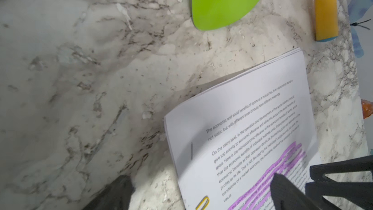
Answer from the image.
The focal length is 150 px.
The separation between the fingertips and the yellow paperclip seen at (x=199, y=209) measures 47 millimetres.
